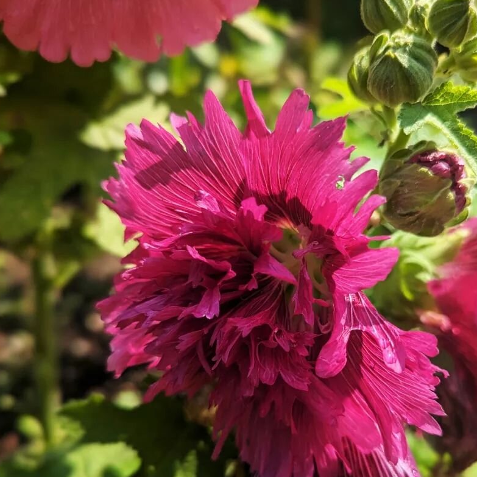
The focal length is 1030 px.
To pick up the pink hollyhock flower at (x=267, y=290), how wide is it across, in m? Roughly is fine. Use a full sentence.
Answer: The width across the pink hollyhock flower at (x=267, y=290) works out to 0.08 m.
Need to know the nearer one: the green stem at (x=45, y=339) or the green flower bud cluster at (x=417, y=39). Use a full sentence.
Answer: Between the green stem at (x=45, y=339) and the green flower bud cluster at (x=417, y=39), the lens is nearest to the green flower bud cluster.
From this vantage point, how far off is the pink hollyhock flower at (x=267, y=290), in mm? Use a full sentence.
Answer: The pink hollyhock flower at (x=267, y=290) is at a depth of 265 mm.
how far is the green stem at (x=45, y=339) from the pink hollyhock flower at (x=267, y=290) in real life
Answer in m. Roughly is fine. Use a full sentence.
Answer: The pink hollyhock flower at (x=267, y=290) and the green stem at (x=45, y=339) are 0.23 m apart.
